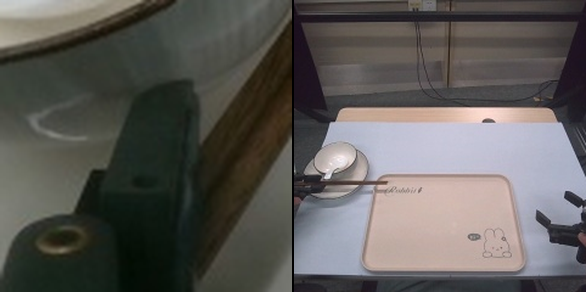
- sensor-to-pixel (275, 105) distance: 12cm
- farther object (pixel (40, 141) | pixel (147, 266)): pixel (40, 141)
- pixel (123, 85) distance to camera: 10cm
- distance to pixel (284, 284) minus distance to pixel (231, 40): 3cm
